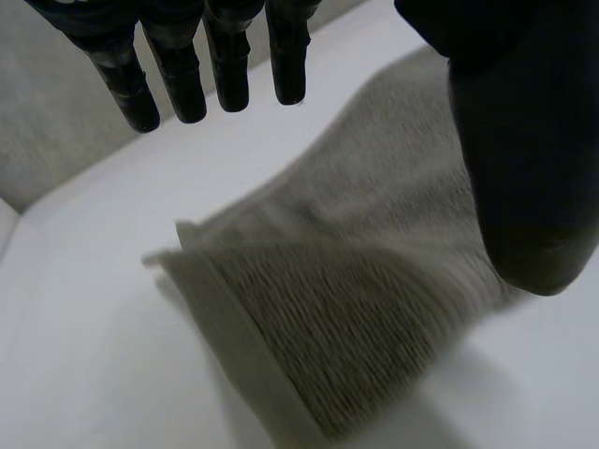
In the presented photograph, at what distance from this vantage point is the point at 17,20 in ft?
1.68

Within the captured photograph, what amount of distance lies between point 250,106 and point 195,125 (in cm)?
9.6

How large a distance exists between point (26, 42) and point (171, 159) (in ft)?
0.89

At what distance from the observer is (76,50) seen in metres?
0.55

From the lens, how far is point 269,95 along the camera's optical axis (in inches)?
21.88

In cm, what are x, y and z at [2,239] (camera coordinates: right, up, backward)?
(-42.9, -1.8, -52.3)

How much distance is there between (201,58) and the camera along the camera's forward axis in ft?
2.06

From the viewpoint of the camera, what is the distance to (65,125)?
59.0 centimetres

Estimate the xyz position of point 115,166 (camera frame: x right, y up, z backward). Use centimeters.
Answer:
(-29.3, 9.6, -57.9)

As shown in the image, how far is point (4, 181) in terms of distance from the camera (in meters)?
0.59

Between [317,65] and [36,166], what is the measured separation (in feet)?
1.60

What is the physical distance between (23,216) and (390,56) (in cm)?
61.0

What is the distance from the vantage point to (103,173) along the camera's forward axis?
58.1 centimetres

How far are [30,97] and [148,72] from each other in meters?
0.18

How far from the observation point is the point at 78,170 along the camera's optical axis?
0.62 meters

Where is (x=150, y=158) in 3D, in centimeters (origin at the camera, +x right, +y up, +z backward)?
(-22.6, 10.4, -55.1)

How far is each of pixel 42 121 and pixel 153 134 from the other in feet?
0.54

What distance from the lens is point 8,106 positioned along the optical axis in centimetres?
55.0
